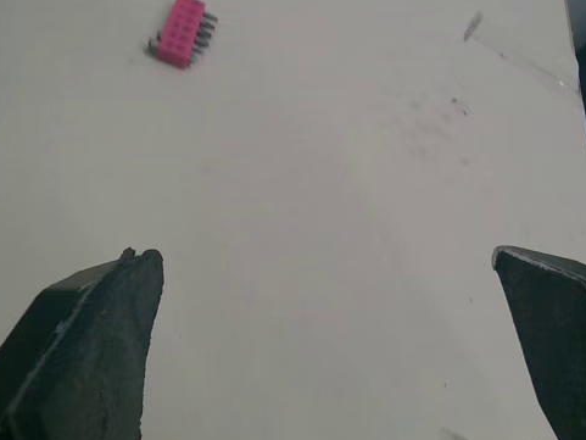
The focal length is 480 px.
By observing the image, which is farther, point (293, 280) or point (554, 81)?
point (554, 81)

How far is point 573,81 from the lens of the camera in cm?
42.9

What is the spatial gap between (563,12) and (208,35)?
42.5 centimetres

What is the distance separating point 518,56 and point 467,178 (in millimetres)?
184

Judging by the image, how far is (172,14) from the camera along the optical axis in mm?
247

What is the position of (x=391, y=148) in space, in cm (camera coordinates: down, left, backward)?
(-4.2, -5.8, -28.2)

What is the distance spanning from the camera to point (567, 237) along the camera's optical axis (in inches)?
12.26

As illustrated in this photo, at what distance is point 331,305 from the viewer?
213 mm

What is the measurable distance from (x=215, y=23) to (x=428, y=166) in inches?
5.85

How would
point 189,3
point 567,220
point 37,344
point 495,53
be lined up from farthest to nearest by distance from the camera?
point 495,53 > point 567,220 > point 189,3 > point 37,344

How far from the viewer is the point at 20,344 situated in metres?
0.062

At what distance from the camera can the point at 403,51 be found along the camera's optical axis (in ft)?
1.107

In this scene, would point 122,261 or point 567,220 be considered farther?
point 567,220

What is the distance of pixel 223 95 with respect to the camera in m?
0.247

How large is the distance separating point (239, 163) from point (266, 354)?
0.091 meters

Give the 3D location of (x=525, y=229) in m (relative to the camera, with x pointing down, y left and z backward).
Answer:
(0.006, -0.145, -0.297)

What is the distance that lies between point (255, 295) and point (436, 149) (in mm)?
163

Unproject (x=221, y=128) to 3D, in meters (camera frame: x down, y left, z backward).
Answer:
(-0.045, 0.036, -0.236)

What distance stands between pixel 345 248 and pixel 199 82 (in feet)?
0.366

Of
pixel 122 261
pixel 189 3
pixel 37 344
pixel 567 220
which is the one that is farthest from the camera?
pixel 567 220

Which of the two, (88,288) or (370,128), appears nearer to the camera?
(88,288)

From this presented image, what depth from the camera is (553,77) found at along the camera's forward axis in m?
0.420

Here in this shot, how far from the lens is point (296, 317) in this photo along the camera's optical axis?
203 millimetres
